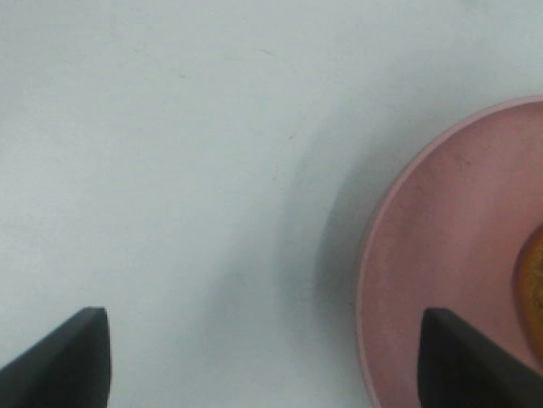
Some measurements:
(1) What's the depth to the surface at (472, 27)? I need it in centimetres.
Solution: 29.8 cm.
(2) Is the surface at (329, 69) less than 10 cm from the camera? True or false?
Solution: False.
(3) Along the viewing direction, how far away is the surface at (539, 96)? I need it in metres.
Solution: 0.264 m.
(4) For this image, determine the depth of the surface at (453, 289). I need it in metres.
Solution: 0.281 m.
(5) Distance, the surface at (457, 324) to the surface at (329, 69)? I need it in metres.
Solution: 0.195 m.
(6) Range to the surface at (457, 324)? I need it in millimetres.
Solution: 110 mm.
